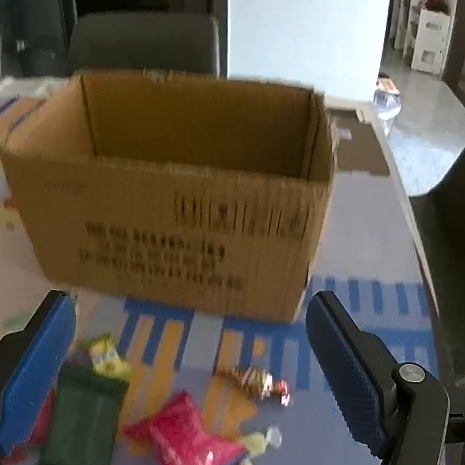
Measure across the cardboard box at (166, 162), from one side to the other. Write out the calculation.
Actual span ≈ 20.0 cm
Opposite edges: (149, 298), (178, 75)
Span in the image = √((178 − 149)² + (298 − 75)²) = 225 px
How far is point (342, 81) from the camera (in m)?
1.35
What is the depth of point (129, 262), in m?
0.29
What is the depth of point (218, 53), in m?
0.79
